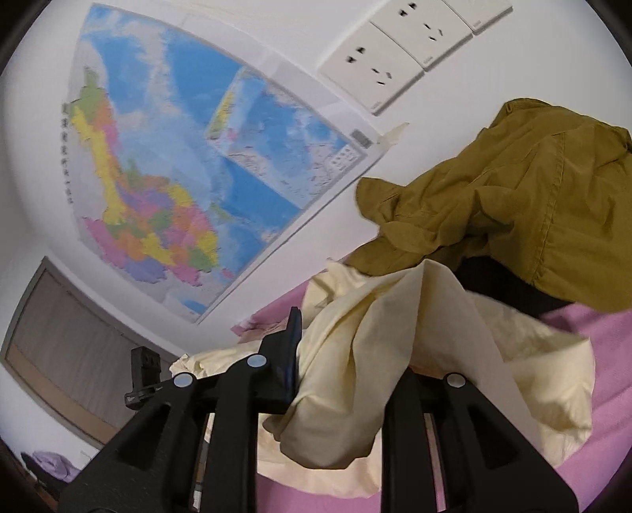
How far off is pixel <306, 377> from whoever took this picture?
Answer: 73 millimeters
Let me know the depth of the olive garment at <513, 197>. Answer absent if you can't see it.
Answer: 144 millimeters
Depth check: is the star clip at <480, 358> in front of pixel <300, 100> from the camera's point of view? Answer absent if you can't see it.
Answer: absent
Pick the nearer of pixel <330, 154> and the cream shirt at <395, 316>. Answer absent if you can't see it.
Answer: the cream shirt at <395, 316>
